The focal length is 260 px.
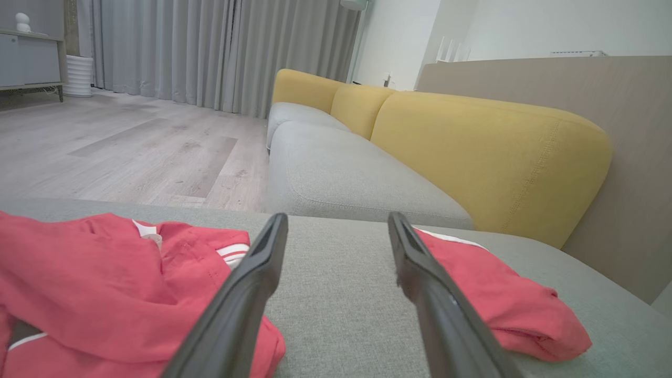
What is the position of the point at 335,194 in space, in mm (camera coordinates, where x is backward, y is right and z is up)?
(-617, -1, 16)

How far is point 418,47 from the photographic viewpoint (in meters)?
1.792

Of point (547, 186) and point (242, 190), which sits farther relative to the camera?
point (242, 190)

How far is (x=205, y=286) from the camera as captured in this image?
213 mm

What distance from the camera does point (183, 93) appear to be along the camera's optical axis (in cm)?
304.1

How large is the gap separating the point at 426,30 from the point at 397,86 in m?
0.425

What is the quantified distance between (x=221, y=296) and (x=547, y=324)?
0.282 metres

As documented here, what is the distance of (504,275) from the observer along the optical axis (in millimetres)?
270

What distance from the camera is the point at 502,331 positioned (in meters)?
0.223

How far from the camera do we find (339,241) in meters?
0.357

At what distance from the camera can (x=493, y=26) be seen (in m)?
1.511

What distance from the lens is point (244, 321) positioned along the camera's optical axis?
0.065 meters

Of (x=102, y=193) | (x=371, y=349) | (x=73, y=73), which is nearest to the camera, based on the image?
(x=371, y=349)

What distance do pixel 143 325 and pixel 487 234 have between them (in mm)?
621

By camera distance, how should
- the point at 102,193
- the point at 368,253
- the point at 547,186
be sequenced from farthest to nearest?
the point at 102,193
the point at 547,186
the point at 368,253

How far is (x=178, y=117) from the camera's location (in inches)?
94.07

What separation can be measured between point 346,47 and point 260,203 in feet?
9.498

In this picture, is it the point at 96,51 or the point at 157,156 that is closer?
the point at 157,156

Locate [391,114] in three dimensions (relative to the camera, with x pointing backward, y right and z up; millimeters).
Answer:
(-1445, 314, 491)

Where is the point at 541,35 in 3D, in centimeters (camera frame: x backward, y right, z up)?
(-122.5, 103.0, 82.9)

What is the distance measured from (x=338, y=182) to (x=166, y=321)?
53.6 cm

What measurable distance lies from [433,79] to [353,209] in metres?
1.419

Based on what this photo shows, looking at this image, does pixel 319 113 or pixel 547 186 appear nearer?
pixel 547 186
